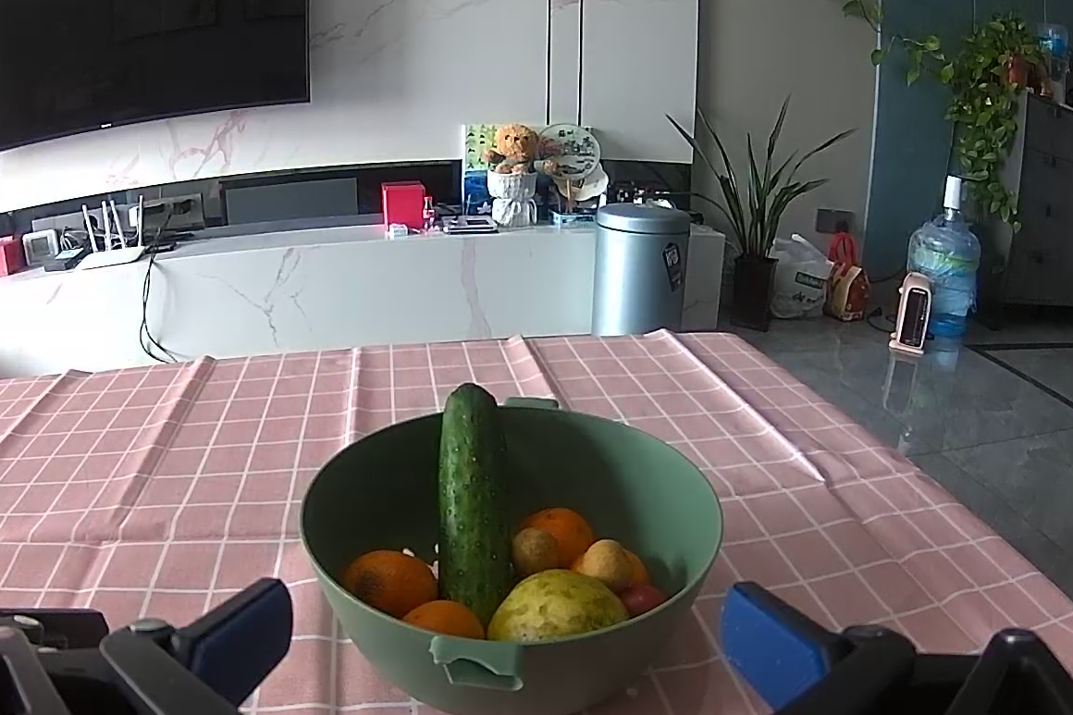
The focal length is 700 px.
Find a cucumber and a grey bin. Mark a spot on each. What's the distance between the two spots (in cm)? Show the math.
Cucumber: at (472, 502), depth ~ 34.2 cm
Grey bin: at (641, 271), depth ~ 169.4 cm
Offset in the image plane ~ 54.5 cm
Depth offset = 169.4 - 34.2 = 135.2 cm
Distance = sqrt(offset in the image plane**2 + depth offset**2) = sqrt(54.5**2 + 135.2**2) = 145.8 cm
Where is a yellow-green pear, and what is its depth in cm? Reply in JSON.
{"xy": [555, 604], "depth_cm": 27.4}
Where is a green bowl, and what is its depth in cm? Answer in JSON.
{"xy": [373, 632], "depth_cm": 25.3}
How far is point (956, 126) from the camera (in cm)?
216.4
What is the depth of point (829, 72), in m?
2.040
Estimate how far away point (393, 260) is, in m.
1.807
